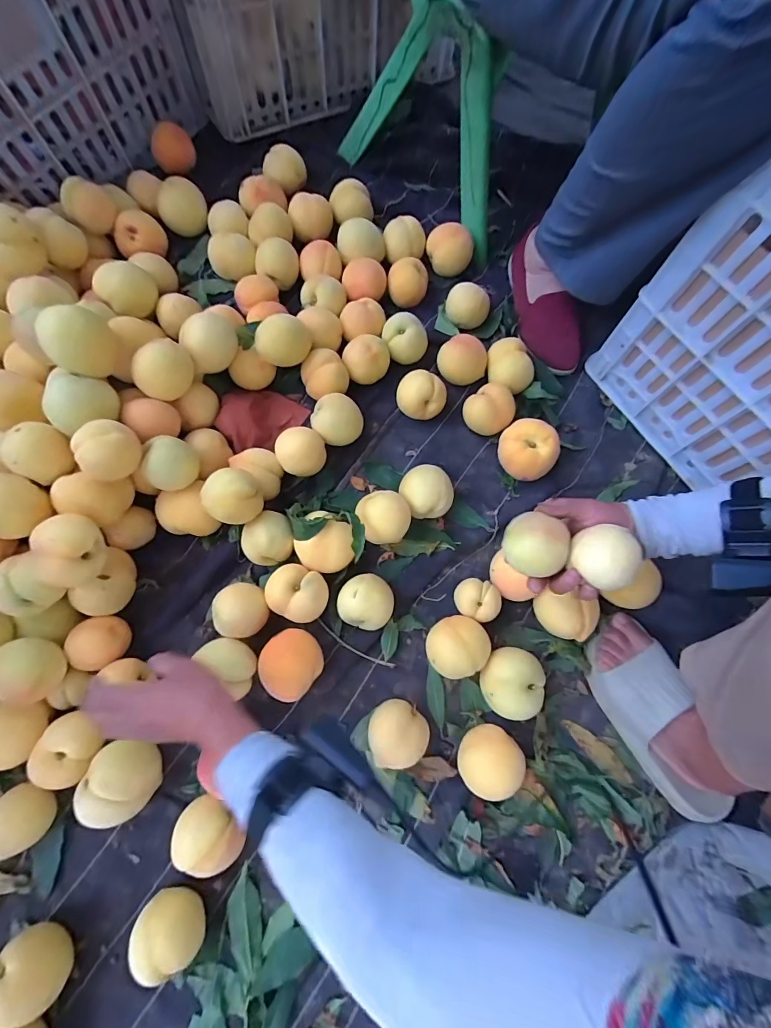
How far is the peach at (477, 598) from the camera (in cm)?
51.2
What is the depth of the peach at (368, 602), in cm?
49.7
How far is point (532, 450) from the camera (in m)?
0.519
